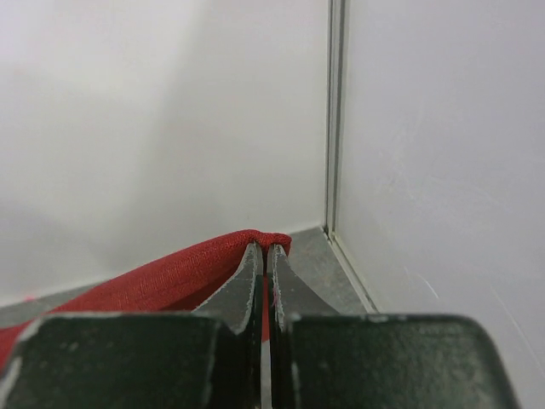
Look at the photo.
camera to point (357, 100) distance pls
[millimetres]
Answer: About 625mm from the camera.
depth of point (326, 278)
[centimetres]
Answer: The camera is 76.5cm from point (326, 278).
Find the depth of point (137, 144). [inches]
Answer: 25.8in from the camera.
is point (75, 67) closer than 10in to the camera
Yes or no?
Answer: No
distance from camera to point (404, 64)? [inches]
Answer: 18.5in, roughly.
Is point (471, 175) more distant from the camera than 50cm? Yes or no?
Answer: No
